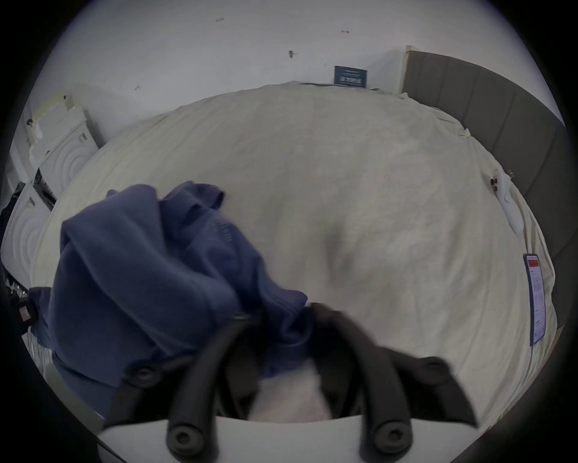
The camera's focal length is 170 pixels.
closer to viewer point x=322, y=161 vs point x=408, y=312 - Point x=408, y=312.
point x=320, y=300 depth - 0.112 meters.
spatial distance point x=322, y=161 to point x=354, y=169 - 0.038 meters.
